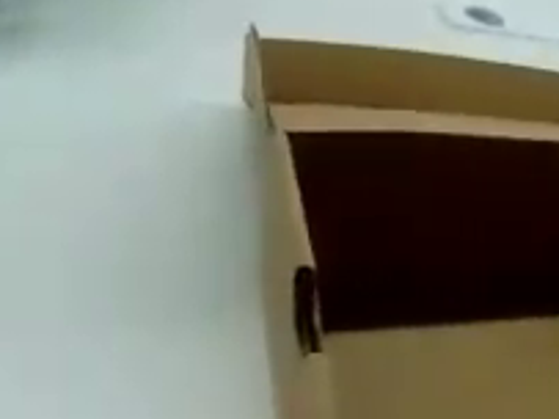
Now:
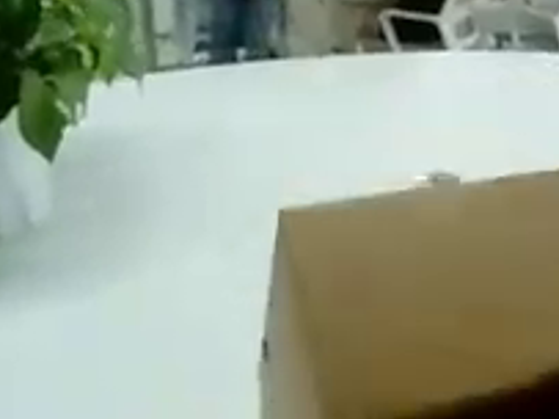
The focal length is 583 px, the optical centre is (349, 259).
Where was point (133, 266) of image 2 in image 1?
[132, 36]
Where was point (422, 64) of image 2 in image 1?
out of view
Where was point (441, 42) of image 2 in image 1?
out of view
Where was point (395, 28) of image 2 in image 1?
out of view
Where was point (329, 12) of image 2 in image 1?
out of view
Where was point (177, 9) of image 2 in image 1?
out of view
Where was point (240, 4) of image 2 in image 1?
out of view
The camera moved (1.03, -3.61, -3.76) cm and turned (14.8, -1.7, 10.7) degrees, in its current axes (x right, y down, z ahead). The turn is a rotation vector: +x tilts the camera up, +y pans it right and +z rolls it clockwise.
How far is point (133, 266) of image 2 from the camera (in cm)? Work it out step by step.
In image 1: (132, 36)
Lens distortion: too large to triangulate
Depth ≈ 47.5 cm
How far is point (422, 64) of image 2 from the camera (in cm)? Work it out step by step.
In image 1: out of view, so can't triangulate
Depth ≈ 104.2 cm
